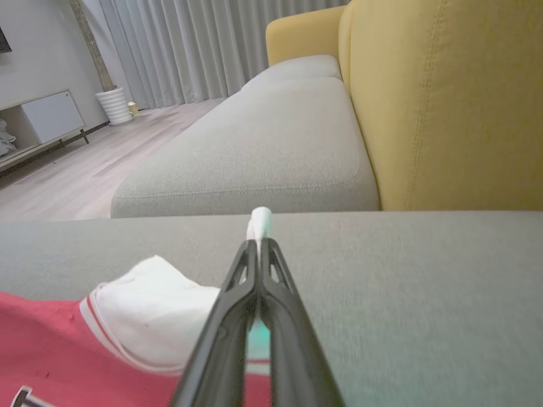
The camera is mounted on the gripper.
point (8,90) to the garment at pixel (154,304) dist:
325.2 centimeters
lens-to-yellow sofa backrest at pixel (460,102) distance:
34.3 centimeters
point (457,348) or point (406,254) in front:
Point (457,348)
